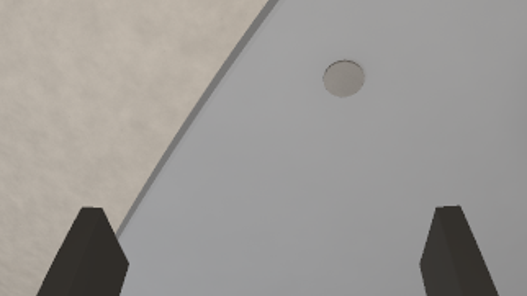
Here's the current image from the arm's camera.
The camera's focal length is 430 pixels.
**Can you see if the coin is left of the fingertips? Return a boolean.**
False

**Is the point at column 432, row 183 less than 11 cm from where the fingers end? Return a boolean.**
False

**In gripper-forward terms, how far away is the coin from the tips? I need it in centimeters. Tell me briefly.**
Roughly 10.7 cm ahead of the tips.

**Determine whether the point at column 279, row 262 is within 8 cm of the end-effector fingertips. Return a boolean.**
False

